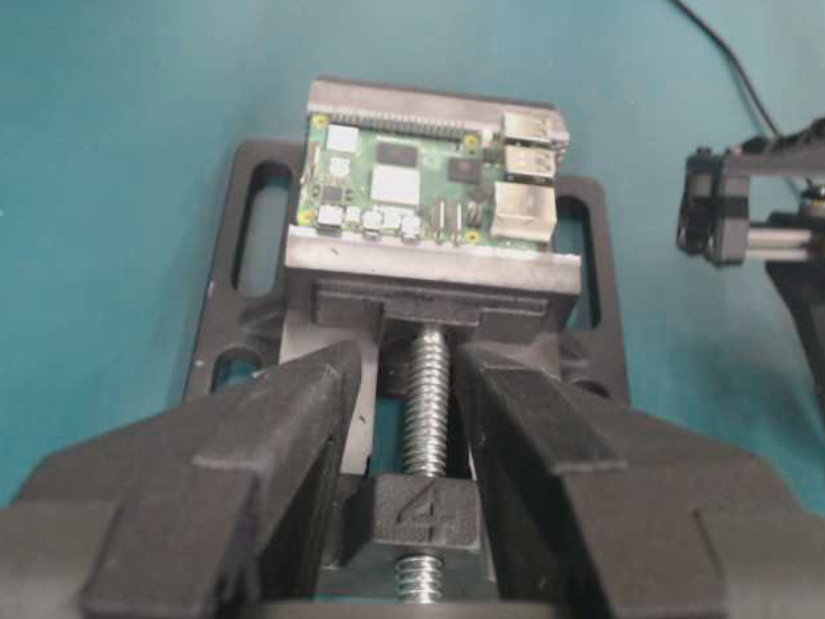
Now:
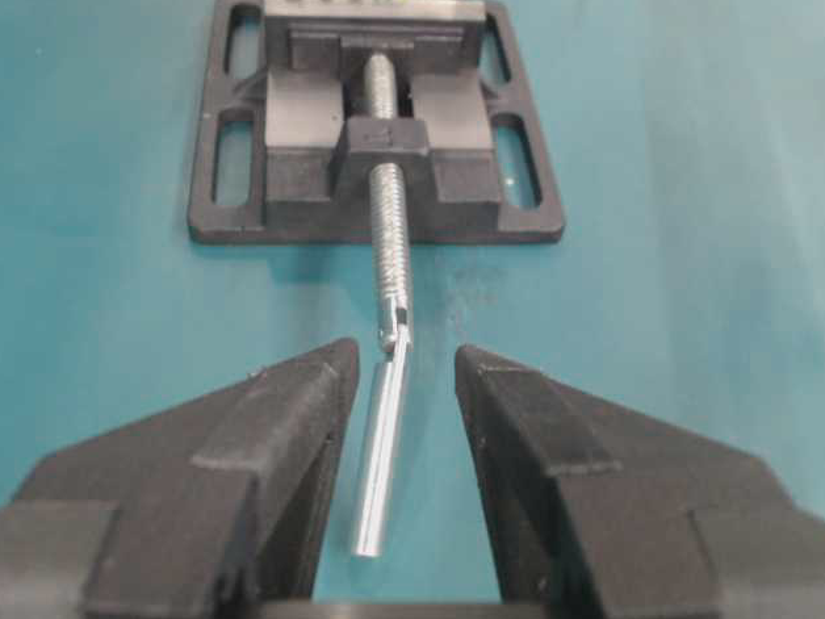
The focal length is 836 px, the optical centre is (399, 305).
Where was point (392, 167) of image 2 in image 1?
[429, 562]
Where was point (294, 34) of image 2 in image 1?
[323, 293]
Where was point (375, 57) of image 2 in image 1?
[426, 334]
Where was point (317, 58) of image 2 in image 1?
[350, 315]
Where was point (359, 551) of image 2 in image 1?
out of view
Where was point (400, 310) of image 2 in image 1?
out of view
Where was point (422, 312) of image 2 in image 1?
out of view
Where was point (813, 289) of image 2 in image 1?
out of view
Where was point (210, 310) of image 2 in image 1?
out of view
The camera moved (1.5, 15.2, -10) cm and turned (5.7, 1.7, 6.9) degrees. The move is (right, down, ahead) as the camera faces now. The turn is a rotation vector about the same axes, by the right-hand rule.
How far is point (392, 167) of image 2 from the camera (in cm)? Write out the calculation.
Same point in image 1: (429, 562)
Lens distortion: small
Without the rotation = (429, 562) rotated by (-5.7, -1.7, -6.9) degrees = (442, 651)
Parallax in y = 651 - 167 = 484 px
Pixels from centre = 651 - 305 = 346 px
Depth = (focal length × move down - pixels from centre × move ahead) / parallax = (836 × 15.2 - 346 × (-10)) / 484 = (12707.2 - (-3460)) / 484 = 16167.2 / 484 = 33.4 cm
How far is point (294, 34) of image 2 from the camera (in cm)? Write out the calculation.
Same point in image 1: (323, 293)
Lens distortion: small
Without the rotation = (323, 293) rotated by (-5.7, -1.7, -6.9) degrees = (302, 387)
Parallax in y = 387 - 34 = 353 px
Pixels from centre = 387 - 305 = 82 px
Depth = (focal length × move down - pixels from centre × move ahead) / parallax = (836 × 15.2 - 82 × (-10)) / 353 = (12707.2 - (-820)) / 353 = 13527.2 / 353 = 38.3 cm
